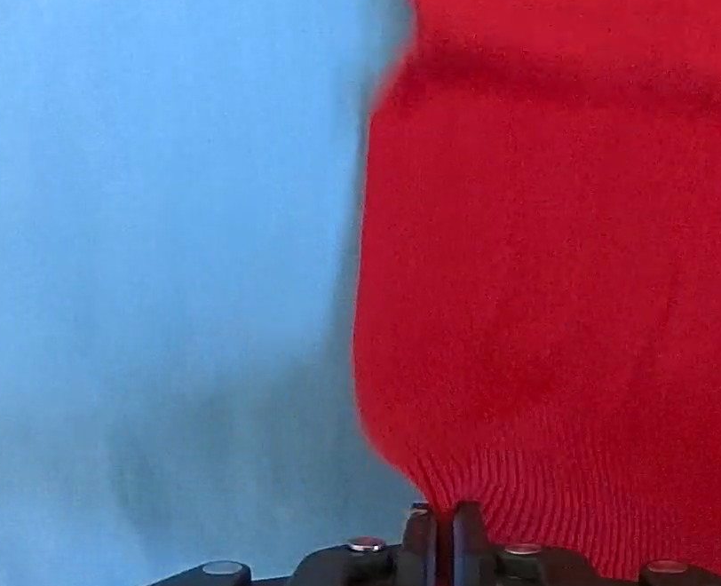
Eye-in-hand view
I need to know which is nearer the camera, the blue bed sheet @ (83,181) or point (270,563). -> Point (270,563)
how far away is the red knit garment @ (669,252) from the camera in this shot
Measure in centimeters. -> 30.4 centimeters
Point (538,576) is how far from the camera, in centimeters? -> 9.6 centimeters
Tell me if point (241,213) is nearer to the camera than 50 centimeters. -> Yes
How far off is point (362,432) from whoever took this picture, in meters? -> 0.274 meters
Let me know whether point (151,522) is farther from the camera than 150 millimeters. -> Yes
